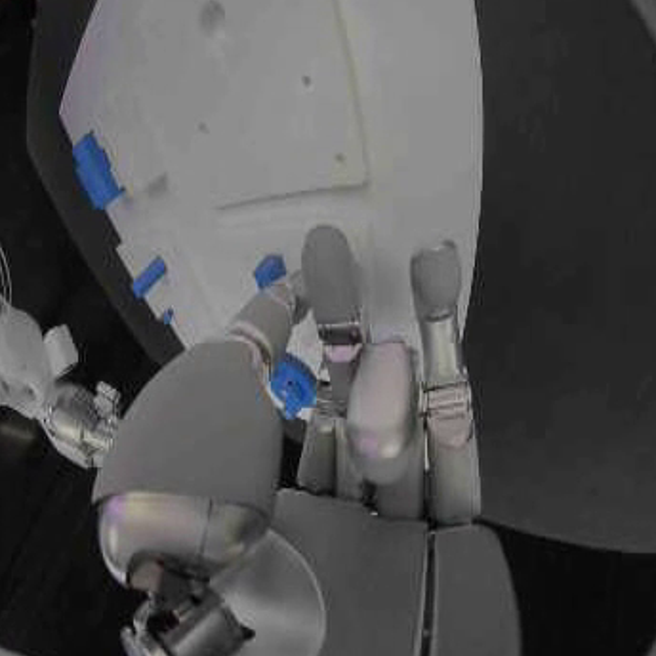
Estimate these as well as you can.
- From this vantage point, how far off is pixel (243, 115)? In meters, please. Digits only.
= 0.11
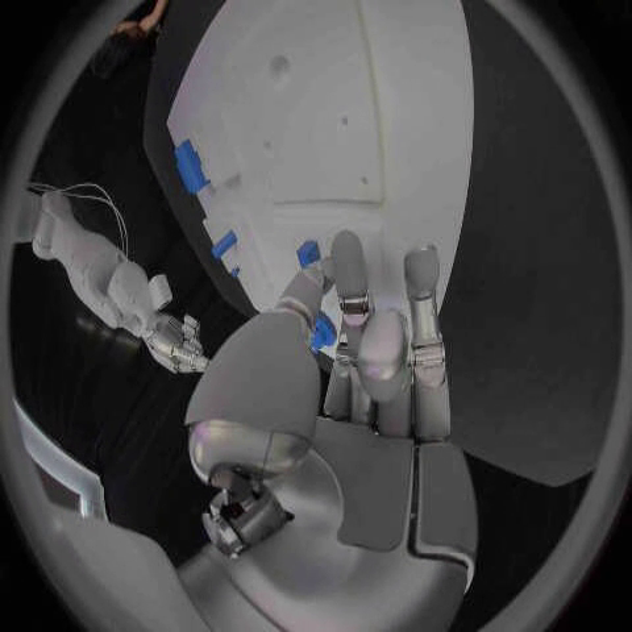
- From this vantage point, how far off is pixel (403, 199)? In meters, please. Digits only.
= 0.10
